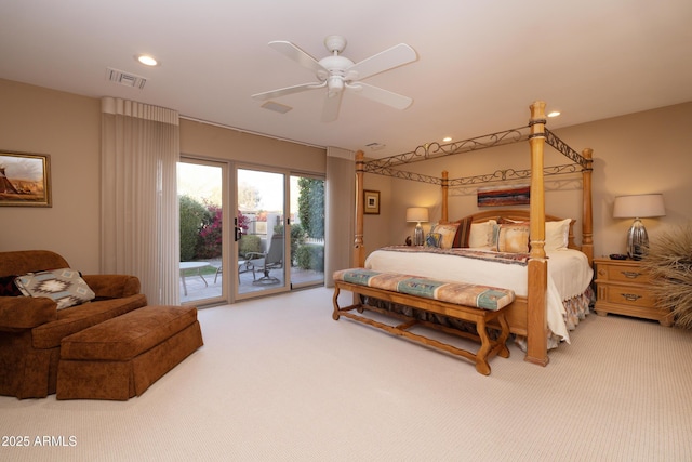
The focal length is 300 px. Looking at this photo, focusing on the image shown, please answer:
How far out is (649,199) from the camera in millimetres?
3211

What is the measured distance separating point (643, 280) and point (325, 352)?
138 inches

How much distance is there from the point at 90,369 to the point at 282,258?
2.97 metres

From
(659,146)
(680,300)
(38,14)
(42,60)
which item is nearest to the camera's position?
(38,14)

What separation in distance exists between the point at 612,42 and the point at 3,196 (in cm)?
514

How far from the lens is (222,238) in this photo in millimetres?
4094

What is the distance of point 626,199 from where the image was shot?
3.35m

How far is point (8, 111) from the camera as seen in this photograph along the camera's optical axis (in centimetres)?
270

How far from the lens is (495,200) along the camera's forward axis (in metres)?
4.64

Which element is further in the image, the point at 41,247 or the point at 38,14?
the point at 41,247

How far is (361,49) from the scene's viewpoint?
221 centimetres

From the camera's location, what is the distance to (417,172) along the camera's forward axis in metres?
5.88

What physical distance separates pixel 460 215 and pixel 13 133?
5.63m

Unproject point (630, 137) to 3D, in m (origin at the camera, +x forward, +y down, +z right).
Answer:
(3.55, -1.11, 3.40)

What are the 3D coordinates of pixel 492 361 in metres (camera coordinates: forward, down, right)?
(2.41, 1.06, 1.19)

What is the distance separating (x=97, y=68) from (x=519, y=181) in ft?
16.8

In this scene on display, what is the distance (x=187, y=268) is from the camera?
3.89m

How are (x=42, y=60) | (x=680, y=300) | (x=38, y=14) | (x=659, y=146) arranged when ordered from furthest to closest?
(x=659, y=146) → (x=680, y=300) → (x=42, y=60) → (x=38, y=14)

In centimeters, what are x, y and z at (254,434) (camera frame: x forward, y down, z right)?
(160, 109, -49)

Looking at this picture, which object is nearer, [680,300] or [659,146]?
[680,300]

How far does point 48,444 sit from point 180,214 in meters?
2.66

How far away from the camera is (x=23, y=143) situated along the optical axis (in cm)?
277
